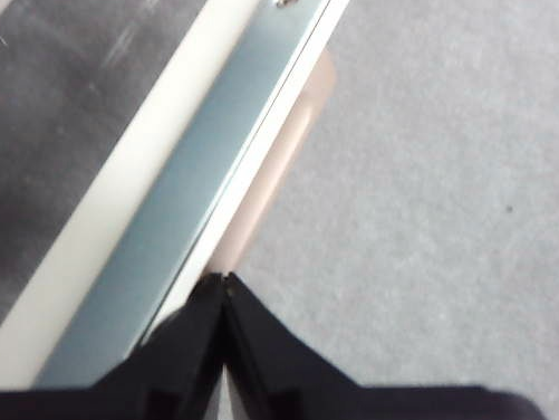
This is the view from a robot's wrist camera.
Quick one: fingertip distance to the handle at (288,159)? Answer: 1.9 inches.
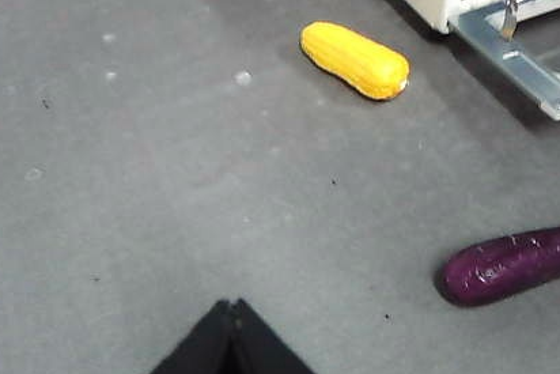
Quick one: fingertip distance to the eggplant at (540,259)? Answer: 14.4 inches.
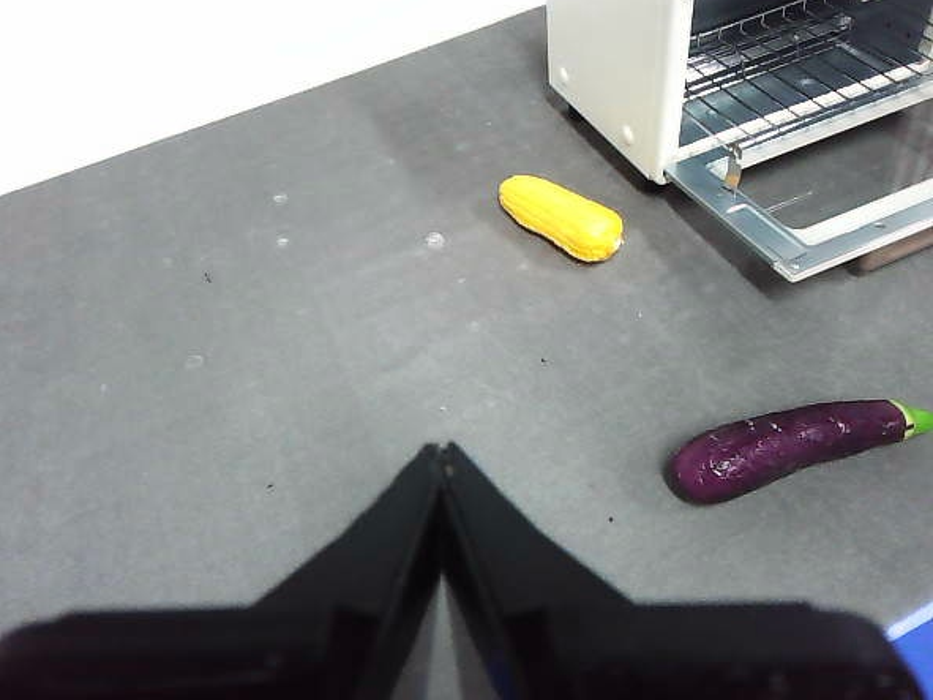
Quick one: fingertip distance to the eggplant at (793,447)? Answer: 14.5 inches.
